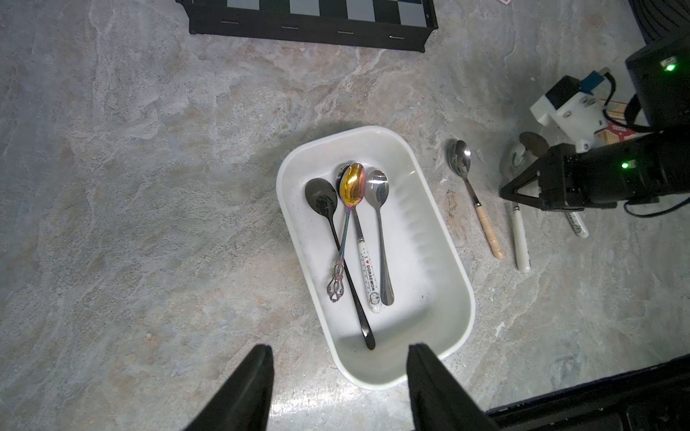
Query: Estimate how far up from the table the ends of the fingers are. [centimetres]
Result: I'd estimate 20.5 cm.
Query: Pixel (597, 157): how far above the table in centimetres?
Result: It's 11.6 cm up.
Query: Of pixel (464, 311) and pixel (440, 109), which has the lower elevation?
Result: Pixel (440, 109) is lower.
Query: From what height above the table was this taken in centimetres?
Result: The camera is at 30.8 cm.
